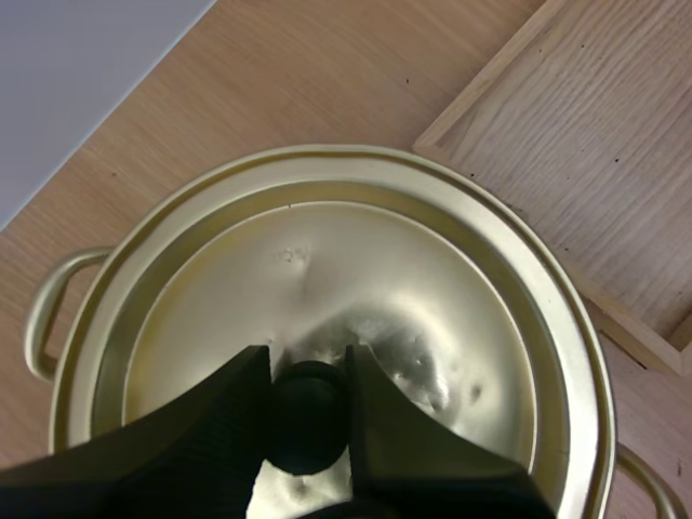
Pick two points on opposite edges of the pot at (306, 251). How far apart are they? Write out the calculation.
Physical span ≈ 18.1 cm
Opposite edges: (48, 276), (600, 350)
Span in the image = √((600 − 48)² + (350 − 276)²) = 557 px
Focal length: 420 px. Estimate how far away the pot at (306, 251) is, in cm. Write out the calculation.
Depth = focal length × physical span ÷ span in the image = 420 × 18.1 ÷ 557 = 13.6 cm
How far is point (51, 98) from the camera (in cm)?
24.5
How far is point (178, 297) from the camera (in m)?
0.147
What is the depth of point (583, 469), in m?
0.133
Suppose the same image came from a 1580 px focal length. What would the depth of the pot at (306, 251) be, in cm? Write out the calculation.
Depth = focal length × physical span ÷ span in the image = 1580 × 18.1 ÷ 557 = 51.3 cm
